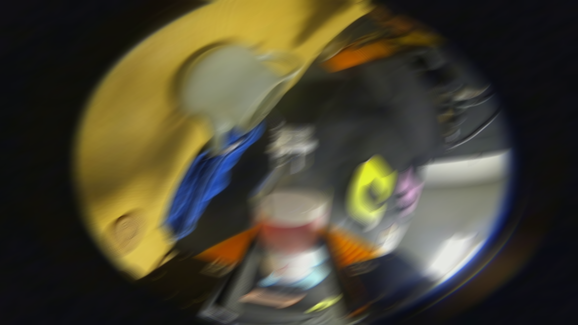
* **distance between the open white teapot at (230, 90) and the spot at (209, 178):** 18.8 cm
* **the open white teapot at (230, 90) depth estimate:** 7.0 cm
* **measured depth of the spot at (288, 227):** 9.0 cm
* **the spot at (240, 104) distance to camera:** 7.4 cm
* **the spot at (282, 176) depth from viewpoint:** 10.2 cm
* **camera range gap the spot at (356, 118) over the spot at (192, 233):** 30.5 cm
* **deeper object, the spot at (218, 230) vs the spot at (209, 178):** the spot at (218, 230)
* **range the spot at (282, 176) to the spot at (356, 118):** 72.2 cm
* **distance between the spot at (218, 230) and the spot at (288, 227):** 41.6 cm
